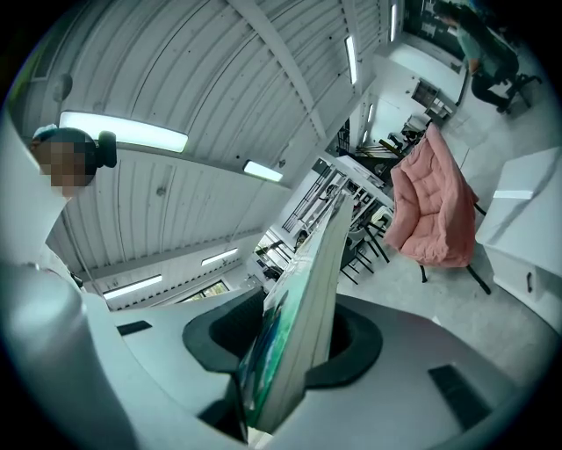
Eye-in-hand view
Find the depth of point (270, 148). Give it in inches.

97.4 in

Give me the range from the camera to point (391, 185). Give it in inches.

146.8 in

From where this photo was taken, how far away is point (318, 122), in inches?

106.2 in

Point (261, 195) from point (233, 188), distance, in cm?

97.0 cm

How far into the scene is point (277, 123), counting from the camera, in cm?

211.7 cm

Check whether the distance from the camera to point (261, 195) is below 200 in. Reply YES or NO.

YES

